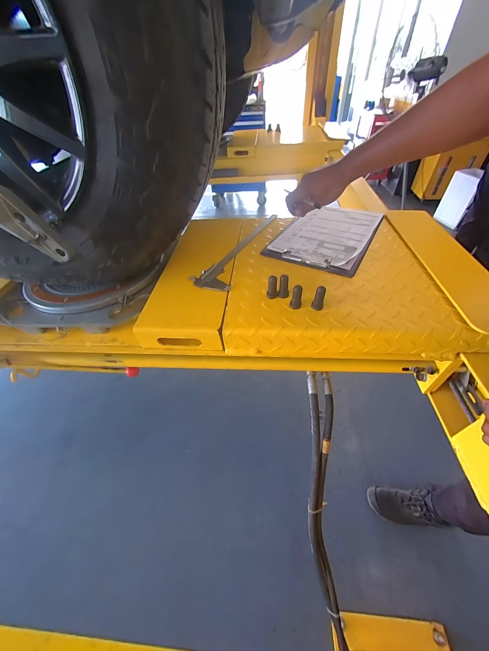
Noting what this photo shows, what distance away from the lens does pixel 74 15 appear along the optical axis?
26.4 centimetres

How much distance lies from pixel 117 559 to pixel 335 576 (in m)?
0.802

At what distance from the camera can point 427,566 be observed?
2.893 ft

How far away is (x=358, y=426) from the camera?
47.62 inches

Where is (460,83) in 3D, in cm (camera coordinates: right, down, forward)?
(27.9, -31.2, 32.0)

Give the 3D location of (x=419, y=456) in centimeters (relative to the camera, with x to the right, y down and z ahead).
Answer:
(76.8, 57.7, 108.8)

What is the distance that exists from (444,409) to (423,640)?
85.0cm

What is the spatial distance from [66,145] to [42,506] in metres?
1.326

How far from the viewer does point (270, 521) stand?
3.369ft

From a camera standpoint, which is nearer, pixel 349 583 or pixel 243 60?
pixel 243 60

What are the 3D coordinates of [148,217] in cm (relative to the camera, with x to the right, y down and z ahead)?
(-17.2, -19.3, 44.4)

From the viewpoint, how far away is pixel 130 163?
0.364 metres

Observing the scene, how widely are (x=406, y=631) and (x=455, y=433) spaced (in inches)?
32.56

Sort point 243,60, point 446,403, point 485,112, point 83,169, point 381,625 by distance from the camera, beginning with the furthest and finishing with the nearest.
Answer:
point 381,625 → point 243,60 → point 446,403 → point 83,169 → point 485,112

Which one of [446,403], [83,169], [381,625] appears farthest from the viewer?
[381,625]

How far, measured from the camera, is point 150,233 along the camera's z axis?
46.9cm

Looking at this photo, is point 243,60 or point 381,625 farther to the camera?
point 381,625

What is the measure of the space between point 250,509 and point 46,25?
138.2 cm

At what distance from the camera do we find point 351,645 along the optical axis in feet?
2.444

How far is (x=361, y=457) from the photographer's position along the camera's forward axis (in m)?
1.123

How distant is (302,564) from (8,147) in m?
1.426

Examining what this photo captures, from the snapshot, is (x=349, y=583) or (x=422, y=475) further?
(x=422, y=475)

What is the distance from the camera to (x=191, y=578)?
0.895m
